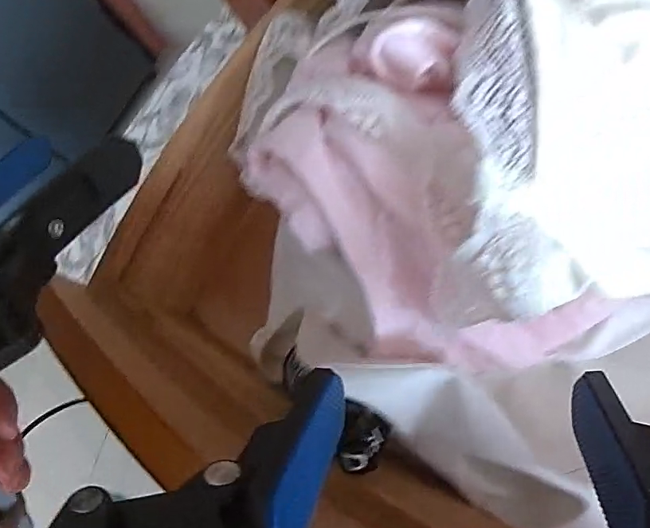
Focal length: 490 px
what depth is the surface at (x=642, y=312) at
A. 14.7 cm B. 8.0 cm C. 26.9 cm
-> A
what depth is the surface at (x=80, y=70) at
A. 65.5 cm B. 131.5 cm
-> B
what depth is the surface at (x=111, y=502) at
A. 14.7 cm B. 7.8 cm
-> B
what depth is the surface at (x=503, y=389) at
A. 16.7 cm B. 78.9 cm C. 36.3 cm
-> A
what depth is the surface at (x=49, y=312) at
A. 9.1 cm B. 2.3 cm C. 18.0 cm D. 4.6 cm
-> C
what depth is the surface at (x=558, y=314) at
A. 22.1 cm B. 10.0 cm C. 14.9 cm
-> C
